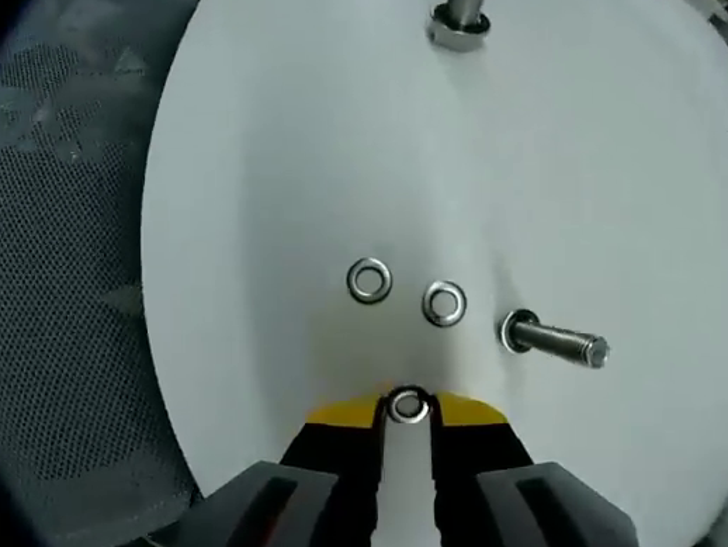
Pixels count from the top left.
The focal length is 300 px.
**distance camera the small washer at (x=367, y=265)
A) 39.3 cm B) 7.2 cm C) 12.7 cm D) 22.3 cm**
C

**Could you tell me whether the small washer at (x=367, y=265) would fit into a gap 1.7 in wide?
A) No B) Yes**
B

